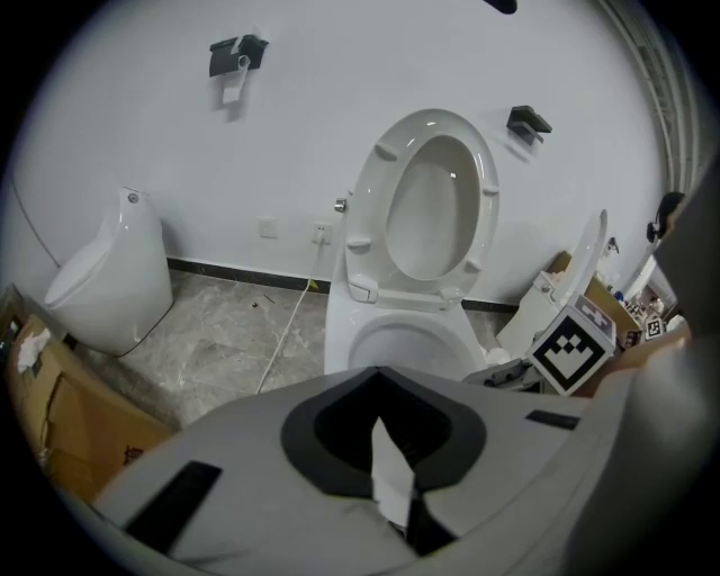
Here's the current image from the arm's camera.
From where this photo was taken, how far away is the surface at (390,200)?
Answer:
About 0.298 metres.
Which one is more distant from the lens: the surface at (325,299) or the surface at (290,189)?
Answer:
The surface at (325,299).
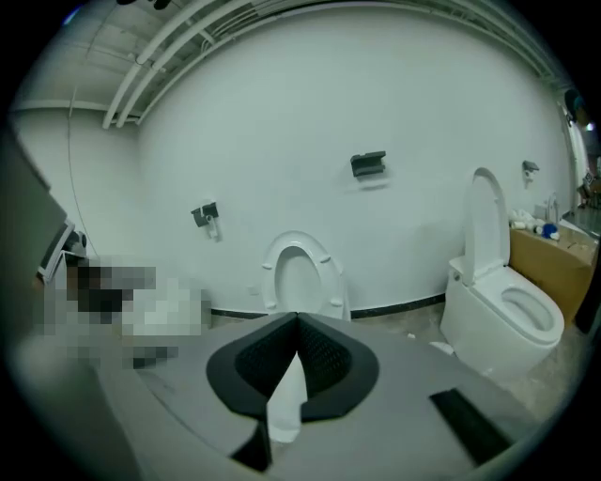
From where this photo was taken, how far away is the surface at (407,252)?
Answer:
About 0.763 metres.
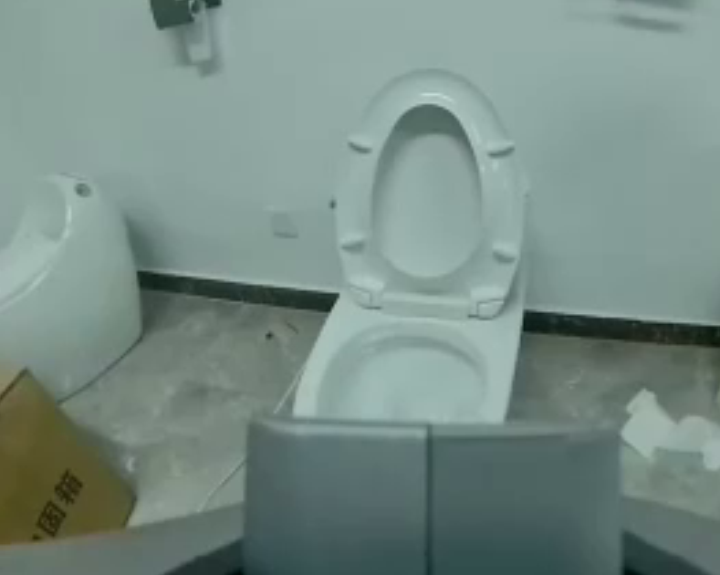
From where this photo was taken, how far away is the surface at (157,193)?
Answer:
About 1.400 metres.
